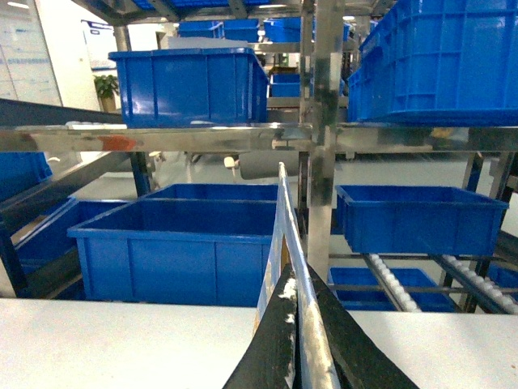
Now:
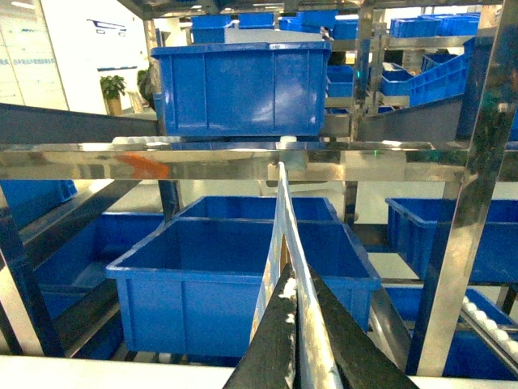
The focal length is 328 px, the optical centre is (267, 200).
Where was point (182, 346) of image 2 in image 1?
[130, 293]
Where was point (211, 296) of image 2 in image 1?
[151, 251]
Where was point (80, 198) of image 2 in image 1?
[54, 178]
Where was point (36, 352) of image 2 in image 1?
[11, 295]
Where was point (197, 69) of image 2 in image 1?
[146, 69]
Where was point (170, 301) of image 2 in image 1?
[119, 256]
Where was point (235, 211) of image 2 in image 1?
[202, 197]
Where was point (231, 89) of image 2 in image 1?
[174, 86]
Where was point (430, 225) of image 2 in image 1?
[358, 204]
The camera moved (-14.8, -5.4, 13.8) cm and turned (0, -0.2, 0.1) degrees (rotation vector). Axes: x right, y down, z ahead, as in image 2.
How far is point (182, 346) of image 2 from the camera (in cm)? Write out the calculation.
Match in image 1: (130, 293)
Lens distortion: small
Corrected for the turn = (130, 293) rotated by (0, 0.2, -0.1) degrees = (132, 293)
Disparity in y = 293 − 346 = -53 px
Pixels from centre = 293 − 200 = 93 px
Depth = (focal length × move down − pixels from centre × move ahead) ÷ disparity = (328 × (-5.4) − 93 × 13.8) ÷ (-53) = (-1771.2 − 1283.4) ÷ (-53) = -3054.6 ÷ (-53) = 57.6 cm
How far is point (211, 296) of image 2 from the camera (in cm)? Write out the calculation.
Match in image 1: (151, 251)
Lens distortion: small
Corrected for the turn = (151, 251) rotated by (0, 0.2, -0.1) degrees = (152, 251)
Disparity in x = 152 − 211 = -59 px
Pixels from centre = 152 − 267 = -115 px
Depth = (focal length × move right − pixels from centre × move ahead) ÷ disparity = (328 × (-14.8) − (-115) × 13.8) ÷ (-59) = (-4854.4 − (-1587)) ÷ (-59) = -3267.4 ÷ (-59) = 55.4 cm
